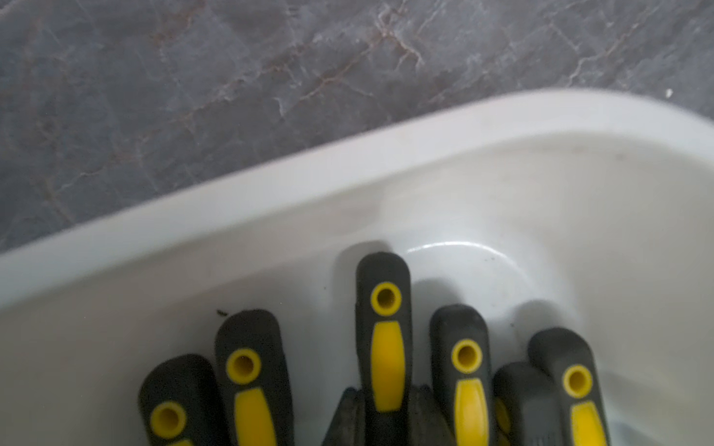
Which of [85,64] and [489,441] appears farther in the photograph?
[85,64]

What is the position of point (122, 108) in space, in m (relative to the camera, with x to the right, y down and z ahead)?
(-0.074, -0.034, 0.109)

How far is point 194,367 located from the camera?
9.1 cm

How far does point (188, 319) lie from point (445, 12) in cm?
12.5

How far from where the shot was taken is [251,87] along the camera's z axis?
10.9cm

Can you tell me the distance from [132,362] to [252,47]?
9.8cm

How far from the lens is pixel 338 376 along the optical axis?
0.100 metres

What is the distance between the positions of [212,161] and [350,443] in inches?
3.35

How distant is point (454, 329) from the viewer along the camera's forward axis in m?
0.088

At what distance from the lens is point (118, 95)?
110 mm

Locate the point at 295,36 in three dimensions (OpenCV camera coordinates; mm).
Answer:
(-20, -58, 110)

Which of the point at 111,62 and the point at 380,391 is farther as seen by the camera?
the point at 111,62

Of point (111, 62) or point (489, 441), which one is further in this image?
point (111, 62)

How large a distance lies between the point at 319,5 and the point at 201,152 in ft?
0.198

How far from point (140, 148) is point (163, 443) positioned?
79mm

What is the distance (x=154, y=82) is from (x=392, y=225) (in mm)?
87

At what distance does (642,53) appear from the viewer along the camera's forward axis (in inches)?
4.23

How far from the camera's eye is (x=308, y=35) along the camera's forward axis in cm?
11.0

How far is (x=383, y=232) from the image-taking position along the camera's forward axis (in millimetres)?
101

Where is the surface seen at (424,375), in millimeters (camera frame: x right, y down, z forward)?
(21, 44, 100)

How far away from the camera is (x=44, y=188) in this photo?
109 mm
